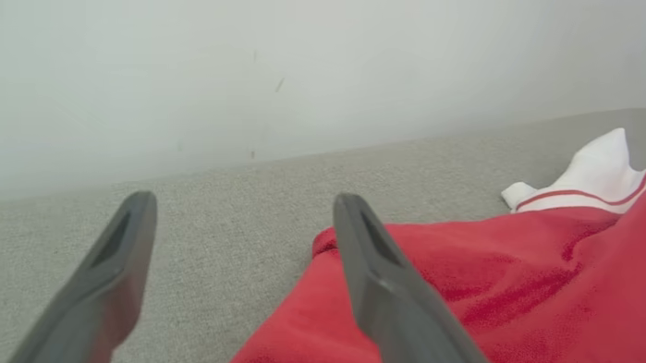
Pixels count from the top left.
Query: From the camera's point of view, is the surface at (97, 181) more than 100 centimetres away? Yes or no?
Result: no
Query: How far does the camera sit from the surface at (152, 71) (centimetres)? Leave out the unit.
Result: 43.6
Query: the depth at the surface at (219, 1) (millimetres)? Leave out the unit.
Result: 438
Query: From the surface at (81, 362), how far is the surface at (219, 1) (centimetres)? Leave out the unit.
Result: 43.6
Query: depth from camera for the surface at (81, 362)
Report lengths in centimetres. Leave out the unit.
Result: 6.1
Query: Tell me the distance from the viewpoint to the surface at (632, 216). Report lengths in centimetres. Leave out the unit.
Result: 34.9
